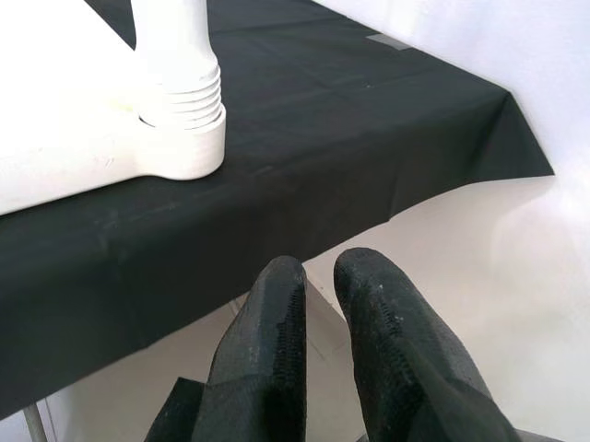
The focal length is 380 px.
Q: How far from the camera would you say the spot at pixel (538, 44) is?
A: 0.463 meters.
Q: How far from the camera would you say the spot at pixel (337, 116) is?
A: 0.412 meters.
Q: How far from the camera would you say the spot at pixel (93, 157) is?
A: 0.249 meters.
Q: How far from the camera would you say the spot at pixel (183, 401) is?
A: 0.064 meters.
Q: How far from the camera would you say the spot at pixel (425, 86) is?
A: 0.494 meters.
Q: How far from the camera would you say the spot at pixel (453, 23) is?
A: 0.544 meters.
